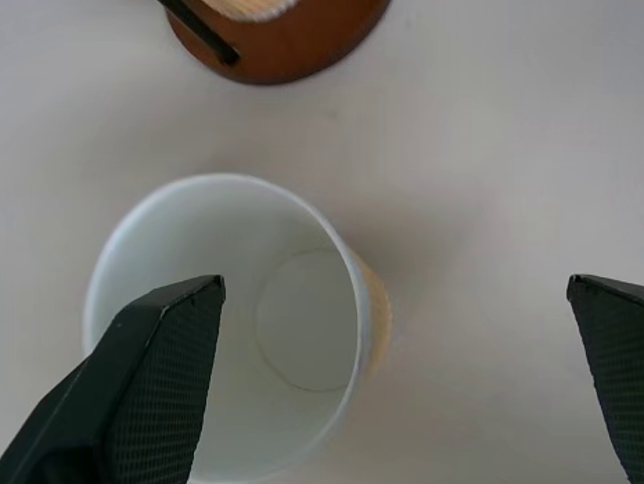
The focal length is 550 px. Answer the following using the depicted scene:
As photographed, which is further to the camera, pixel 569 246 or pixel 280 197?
pixel 569 246

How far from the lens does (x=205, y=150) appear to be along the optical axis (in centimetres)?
23.0

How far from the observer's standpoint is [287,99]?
0.729 ft

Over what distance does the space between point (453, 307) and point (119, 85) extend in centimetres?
17.1

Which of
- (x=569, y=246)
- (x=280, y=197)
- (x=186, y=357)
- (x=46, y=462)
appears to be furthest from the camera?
(x=569, y=246)

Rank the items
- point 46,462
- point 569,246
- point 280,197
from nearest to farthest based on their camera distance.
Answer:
point 46,462 → point 280,197 → point 569,246

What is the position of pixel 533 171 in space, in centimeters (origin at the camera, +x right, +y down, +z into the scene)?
(7.6, -2.5, 19.3)

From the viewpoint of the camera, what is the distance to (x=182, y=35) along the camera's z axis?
0.759 feet

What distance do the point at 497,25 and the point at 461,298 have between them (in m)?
0.10

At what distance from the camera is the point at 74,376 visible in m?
0.07

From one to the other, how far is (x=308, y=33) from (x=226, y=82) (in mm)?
41

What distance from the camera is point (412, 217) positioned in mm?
204

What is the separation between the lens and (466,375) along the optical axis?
192mm

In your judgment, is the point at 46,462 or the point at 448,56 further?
the point at 448,56

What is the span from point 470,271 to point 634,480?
11.9cm

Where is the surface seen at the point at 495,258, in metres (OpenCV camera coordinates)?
(0.062, 0.006, 0.194)

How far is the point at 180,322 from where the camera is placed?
0.266 feet

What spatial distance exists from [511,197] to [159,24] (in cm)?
16.6

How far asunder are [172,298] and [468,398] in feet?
0.46

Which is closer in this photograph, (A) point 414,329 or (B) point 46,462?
(B) point 46,462

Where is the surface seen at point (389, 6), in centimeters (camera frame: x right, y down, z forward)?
(2.7, -9.2, 21.3)

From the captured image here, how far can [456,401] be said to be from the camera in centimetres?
19.2

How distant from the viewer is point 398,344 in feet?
0.66
